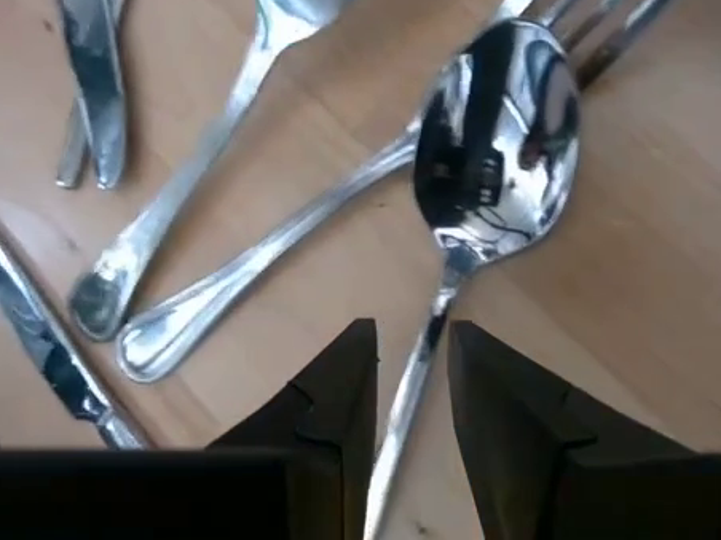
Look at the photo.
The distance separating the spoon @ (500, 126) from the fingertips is 50 mm.
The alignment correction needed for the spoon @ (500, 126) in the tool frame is 18 mm to the right and 42 mm up.
